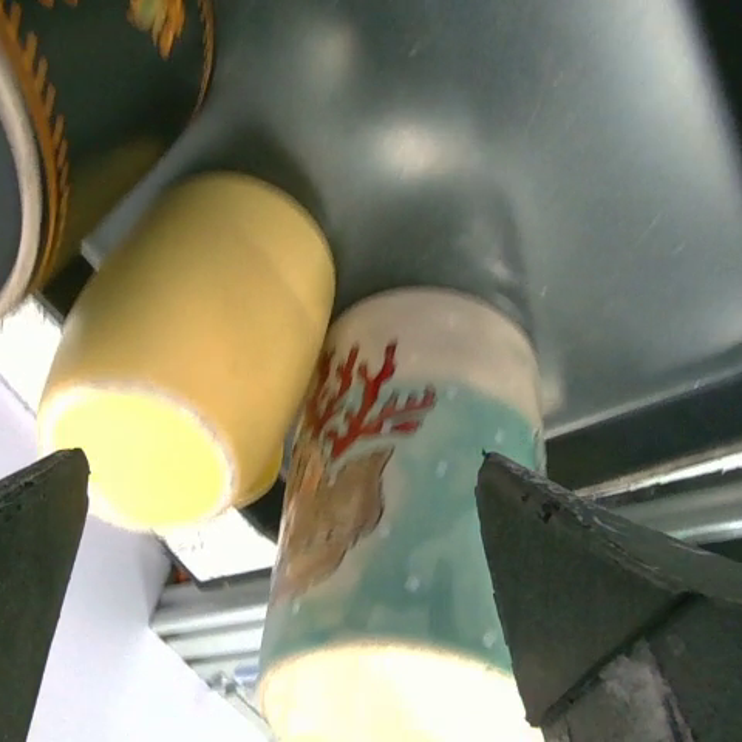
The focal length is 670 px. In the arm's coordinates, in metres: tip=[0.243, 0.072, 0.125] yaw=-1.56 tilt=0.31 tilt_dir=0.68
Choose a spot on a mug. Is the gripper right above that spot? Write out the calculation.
Mug: at (195, 323)
Where the gripper would land: (343, 245)
Offset right in the image ≈ -0.029 m
Offset up in the image ≈ 0.011 m, after correcting for the viewing angle (in raw pixels, the point is below the landing spot)
Image right, in the arm's axes = (cos(yaw), sin(yaw)) = (cos(-1.56), sin(-1.56)) = (0.011, -1.000)
Image up, in the arm's axes = (-sin(yaw), cos(yaw)) = (1.000, 0.011)
Move = offset right × image right + offset up × image up = -0.029 × (0.011, -1.000) + 0.011 × (1.000, 0.011) = (0.011, 0.029) m
Target = tip + move = (0.243, 0.072) + (0.011, 0.029) = (0.254, 0.101) m
Distance to move = √(0.011² + 0.029²) = 0.031 m
Lined up (within 0.02 m)? 0.031 ≥ 0.02, so no
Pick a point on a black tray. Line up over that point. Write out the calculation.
Black tray: at (560, 158)
Where the gripper would land: (343, 245)
Offset right in the image ≈ 0.067 m
Offset up in the image ≈ 0.036 m
Image right, in the arm's axes = (cos(yaw), sin(yaw)) = (cos(-1.56), sin(-1.56)) = (0.011, -1.000)
Image up, in the arm's axes = (-sin(yaw), cos(yaw)) = (1.000, 0.011)
Move = offset right × image right + offset up × image up = 0.067 × (0.011, -1.000) + 0.036 × (1.000, 0.011) = (0.037, -0.067) m
Target = tip + move = (0.243, 0.072) + (0.037, -0.067) = (0.280, 0.005) m
Distance to move = √(0.037² + (-0.067)²) = 0.077 m
Lined up before moving (within 0.02 m)? 0.077 ≥ 0.02, so no
